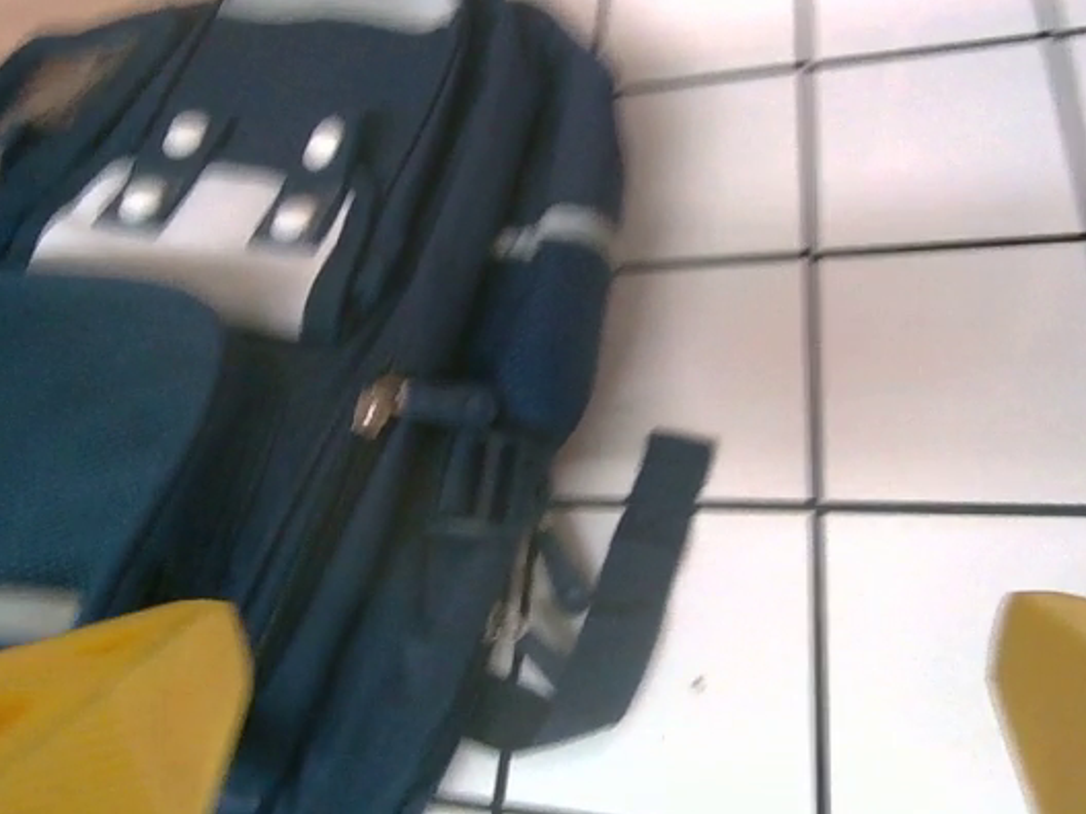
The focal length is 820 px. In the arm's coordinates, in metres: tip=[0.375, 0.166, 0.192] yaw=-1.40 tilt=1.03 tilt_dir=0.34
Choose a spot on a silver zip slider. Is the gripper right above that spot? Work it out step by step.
Silver zip slider: pixel (379, 403)
Where the gripper would land: (783, 757)
Gap right in the picture ~ -0.100 m
Gap up in the picture ~ 0.092 m
Picture right, in the arm's axes = (cos(yaw), sin(yaw)) = (cos(-1.40), sin(-1.40)) = (0.170, -0.985)
Picture up, in the arm's axes = (-sin(yaw), cos(yaw)) = (0.985, 0.170)
Move = gap right * picture right + gap up * picture up = -0.100 * (0.170, -0.985) + 0.092 * (0.985, 0.170) = (0.074, 0.114) m
Target = tip + move = (0.375, 0.166) + (0.074, 0.114) = (0.449, 0.280) m
Length of the move = sqrt(0.074**2 + 0.114**2) = 0.136 m
Lined up (within 0.02 m)? 0.136 >= 0.02, so no
